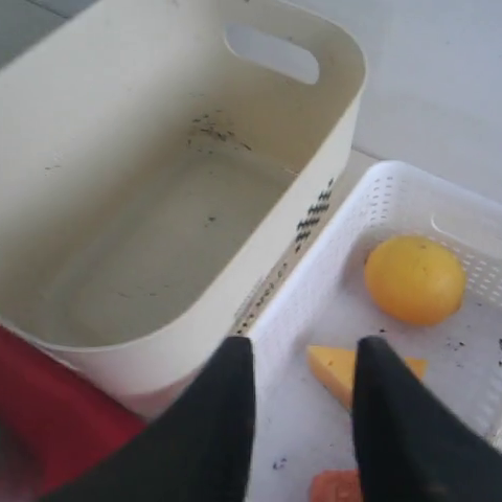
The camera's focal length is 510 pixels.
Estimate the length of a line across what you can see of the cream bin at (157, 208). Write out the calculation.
Real size ~ 18.4 cm
Opposite edges: (2, 69), (286, 250)
Size in the image = sqrt((286 - 2)**2 + (250 - 69)**2) = 337 px
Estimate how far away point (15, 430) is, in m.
0.313
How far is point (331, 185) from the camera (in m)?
0.321
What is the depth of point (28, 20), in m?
0.540
